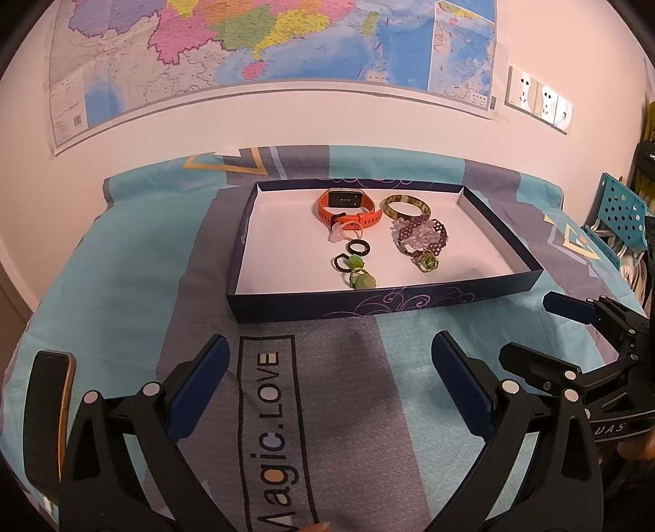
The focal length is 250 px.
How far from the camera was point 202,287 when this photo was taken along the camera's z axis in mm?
201

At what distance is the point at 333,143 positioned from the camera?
1.232ft

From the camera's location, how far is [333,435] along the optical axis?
0.12m

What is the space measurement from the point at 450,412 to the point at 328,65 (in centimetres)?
43.2

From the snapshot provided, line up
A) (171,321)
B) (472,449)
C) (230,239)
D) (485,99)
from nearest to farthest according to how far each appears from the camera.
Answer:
(472,449) < (171,321) < (230,239) < (485,99)

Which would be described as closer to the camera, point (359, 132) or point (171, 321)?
point (171, 321)

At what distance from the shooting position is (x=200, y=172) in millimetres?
355

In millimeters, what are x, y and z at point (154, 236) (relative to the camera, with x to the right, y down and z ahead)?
(-217, -34, 255)

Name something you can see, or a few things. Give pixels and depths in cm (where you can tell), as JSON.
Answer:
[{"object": "dark blue tray", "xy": [369, 305], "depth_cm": 18.0}, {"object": "phone", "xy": [47, 409]}]

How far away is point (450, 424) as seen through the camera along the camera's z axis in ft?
0.41

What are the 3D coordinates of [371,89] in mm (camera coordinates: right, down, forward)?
(64, -272, 319)

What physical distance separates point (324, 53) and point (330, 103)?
0.280 feet

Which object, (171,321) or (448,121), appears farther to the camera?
(448,121)

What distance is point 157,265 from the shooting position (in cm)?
21.8

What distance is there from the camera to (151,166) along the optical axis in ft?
1.10

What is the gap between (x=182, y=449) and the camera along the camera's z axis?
0.10m

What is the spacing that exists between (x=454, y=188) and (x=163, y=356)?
0.40m

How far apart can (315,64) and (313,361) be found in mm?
382
